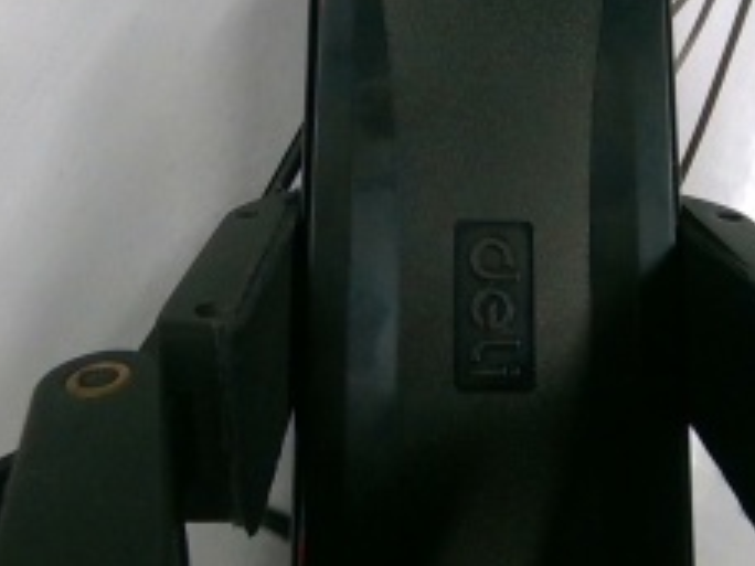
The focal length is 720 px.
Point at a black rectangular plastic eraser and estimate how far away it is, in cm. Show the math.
Position in the image: (491, 425)
Opposite edges: (306, 225), (673, 225)
Size in pixels = 673 - 306 = 367 px
Actual size ≈ 4.3 cm
Distance from the camera = focal length · actual size / size in pixels = 720 · 4.3 / 367 = 8.4 cm
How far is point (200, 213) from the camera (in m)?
0.13
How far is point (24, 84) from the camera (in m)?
0.13
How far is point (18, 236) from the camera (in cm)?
12.8
